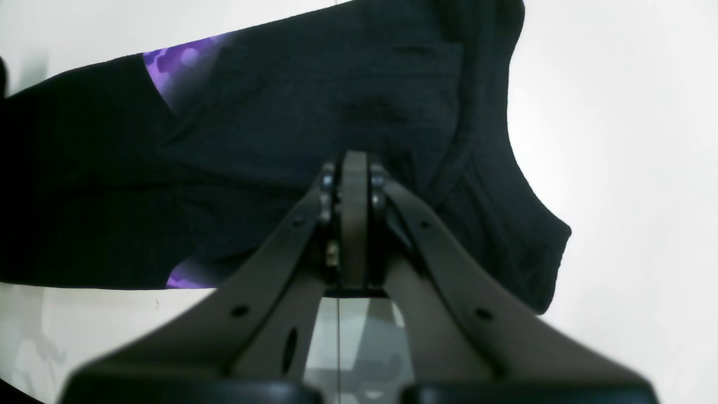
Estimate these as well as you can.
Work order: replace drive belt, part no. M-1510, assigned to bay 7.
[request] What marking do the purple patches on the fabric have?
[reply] Lighter purple spots
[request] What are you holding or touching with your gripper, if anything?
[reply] It's hard to tell; possibly the dark fabric
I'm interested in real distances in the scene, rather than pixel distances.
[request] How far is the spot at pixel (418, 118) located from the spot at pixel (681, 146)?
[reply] 16.3 cm
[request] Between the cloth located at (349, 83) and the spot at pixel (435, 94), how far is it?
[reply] 5.6 cm
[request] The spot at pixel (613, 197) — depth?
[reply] 19.1 cm
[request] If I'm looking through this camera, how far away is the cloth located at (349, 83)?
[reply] 20.2 cm
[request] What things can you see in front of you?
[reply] I can see a dark piece of fabric with some purple on it, lying on a white surface, and my own black gripper.
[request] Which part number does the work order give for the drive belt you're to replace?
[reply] M-1510
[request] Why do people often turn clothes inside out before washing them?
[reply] It helps protect the colours and any prints on the outside from fading and rubbing.
